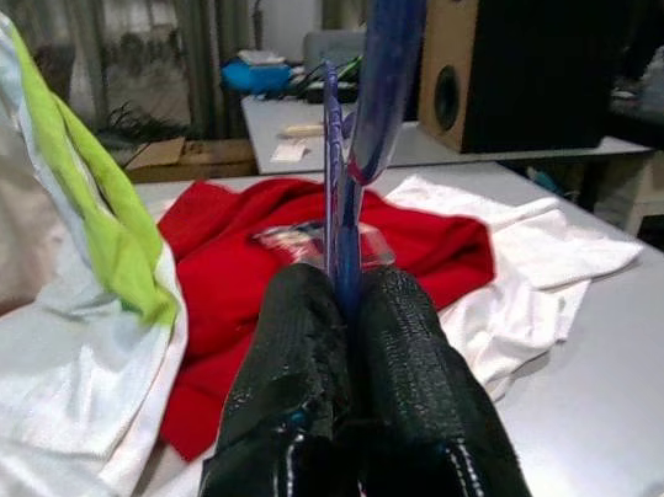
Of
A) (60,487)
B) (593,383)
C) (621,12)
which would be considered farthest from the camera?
(621,12)

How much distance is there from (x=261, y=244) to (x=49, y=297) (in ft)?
0.47

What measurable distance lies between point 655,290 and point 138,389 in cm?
44.9

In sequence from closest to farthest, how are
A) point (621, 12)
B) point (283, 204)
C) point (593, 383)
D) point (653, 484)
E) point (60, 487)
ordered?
point (60, 487) < point (653, 484) < point (593, 383) < point (283, 204) < point (621, 12)

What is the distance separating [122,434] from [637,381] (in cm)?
33.5

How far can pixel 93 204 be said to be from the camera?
0.27 m

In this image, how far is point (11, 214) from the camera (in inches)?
12.07

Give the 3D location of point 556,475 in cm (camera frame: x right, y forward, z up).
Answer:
(12.4, 28.3, -12.6)

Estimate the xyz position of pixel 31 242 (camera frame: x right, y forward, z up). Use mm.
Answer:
(-201, 323, 4)

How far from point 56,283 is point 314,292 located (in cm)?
27.0

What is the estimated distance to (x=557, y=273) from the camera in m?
0.47

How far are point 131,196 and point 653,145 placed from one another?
0.90 m

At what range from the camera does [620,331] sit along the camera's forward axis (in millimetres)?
408

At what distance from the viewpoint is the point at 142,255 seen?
11.14 inches

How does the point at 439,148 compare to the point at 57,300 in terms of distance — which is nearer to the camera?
the point at 57,300

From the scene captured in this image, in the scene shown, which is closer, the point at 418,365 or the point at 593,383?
the point at 418,365

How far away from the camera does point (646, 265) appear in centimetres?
51.3

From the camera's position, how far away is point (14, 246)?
313mm

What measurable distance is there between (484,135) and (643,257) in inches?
14.91

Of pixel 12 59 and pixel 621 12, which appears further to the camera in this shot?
pixel 621 12

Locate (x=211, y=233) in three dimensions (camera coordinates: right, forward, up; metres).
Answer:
(-0.108, 0.441, 0.014)

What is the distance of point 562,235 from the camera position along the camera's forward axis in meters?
0.54

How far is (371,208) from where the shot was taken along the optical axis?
454mm
